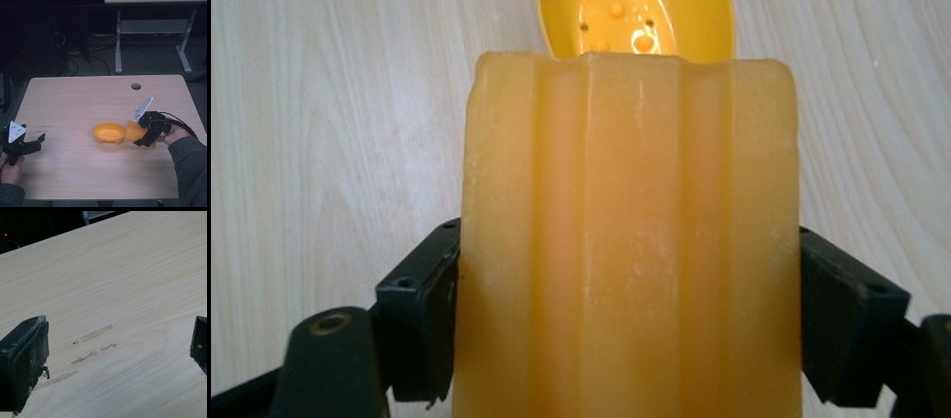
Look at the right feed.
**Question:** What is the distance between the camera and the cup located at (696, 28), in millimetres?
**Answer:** approx. 210 mm

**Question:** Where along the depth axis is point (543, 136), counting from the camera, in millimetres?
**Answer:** approx. 79 mm

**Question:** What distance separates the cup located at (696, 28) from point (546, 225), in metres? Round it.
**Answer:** approx. 0.18 m

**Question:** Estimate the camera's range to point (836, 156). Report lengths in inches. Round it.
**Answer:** approx. 8 in

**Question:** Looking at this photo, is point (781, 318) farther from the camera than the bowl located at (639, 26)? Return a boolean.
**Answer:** false

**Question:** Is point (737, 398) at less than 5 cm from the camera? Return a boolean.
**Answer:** false

